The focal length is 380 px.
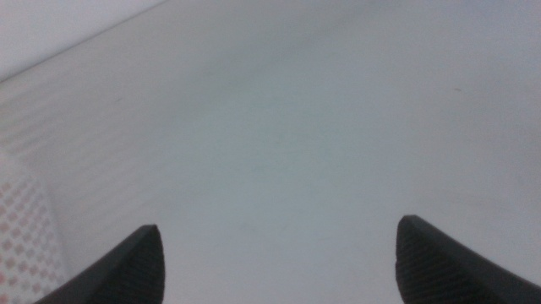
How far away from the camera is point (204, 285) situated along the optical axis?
0.393 m

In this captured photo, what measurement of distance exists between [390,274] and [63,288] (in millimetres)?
351

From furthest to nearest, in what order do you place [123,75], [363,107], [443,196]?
[123,75] → [363,107] → [443,196]

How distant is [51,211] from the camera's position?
1.434ft

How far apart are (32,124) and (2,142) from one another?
45 millimetres

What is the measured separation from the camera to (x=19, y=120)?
52.4 cm

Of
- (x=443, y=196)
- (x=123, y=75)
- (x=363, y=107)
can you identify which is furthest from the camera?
(x=123, y=75)

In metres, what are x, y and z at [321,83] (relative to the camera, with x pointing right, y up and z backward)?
(0.067, 0.090, -0.501)

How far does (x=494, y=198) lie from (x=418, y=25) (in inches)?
10.16

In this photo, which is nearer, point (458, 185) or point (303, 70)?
point (458, 185)

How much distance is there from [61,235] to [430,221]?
0.403 meters

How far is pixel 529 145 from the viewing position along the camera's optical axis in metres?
0.427

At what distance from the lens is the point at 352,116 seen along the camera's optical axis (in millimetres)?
471

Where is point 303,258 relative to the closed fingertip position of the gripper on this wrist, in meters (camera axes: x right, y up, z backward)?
(0.030, -0.079, -0.275)

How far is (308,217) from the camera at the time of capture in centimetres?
41.5

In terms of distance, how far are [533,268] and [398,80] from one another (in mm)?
253

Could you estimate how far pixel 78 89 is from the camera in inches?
21.23

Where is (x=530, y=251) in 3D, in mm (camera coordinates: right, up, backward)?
(255, -98, -376)

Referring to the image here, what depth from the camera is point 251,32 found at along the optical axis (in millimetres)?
561

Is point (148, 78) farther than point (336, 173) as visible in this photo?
Yes

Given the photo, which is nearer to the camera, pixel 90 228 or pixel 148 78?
pixel 90 228

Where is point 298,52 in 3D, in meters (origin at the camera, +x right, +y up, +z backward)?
(0.039, 0.138, -0.532)

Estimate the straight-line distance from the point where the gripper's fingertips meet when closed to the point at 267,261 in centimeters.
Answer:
28.9

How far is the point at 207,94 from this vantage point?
51.4 cm

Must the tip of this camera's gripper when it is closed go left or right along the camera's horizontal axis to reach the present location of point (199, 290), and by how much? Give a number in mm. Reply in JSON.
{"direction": "left", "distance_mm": 77}

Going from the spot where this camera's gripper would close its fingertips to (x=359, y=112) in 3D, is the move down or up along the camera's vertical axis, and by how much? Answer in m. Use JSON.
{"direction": "up", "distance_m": 0.080}

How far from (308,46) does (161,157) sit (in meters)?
0.252
